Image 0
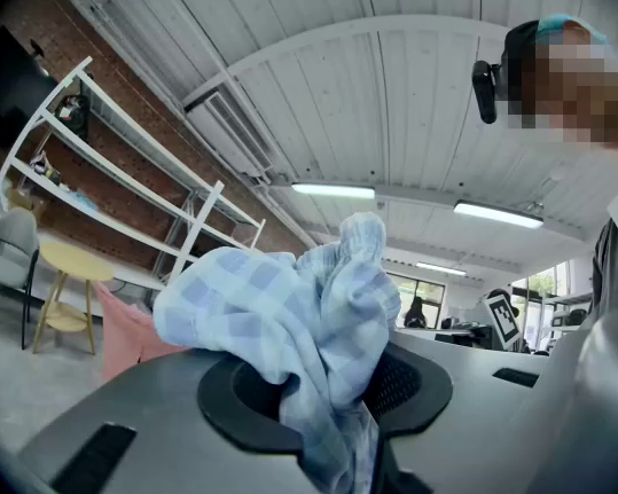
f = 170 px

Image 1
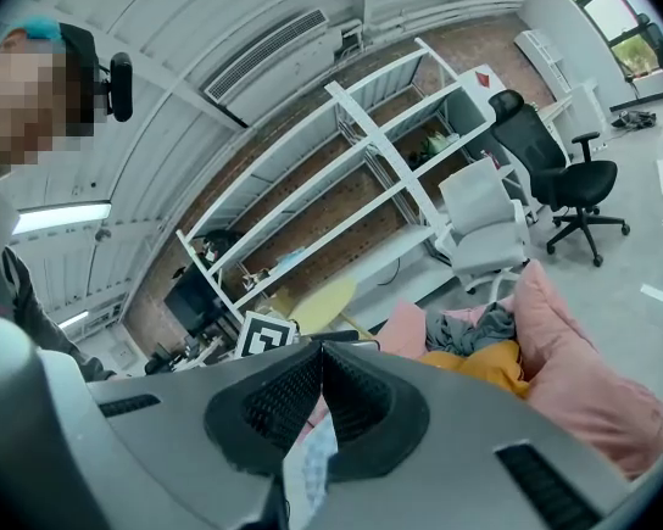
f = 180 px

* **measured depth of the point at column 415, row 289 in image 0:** 5.13 m
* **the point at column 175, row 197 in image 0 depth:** 2.09 m
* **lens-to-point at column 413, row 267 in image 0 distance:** 5.24 m
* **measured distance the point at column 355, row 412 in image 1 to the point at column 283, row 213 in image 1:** 1.71 m
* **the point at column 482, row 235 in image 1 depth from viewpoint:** 1.10 m
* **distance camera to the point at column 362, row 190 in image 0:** 2.05 m
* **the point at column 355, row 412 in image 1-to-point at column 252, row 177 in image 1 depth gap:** 1.37 m
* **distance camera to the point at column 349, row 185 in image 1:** 1.91 m
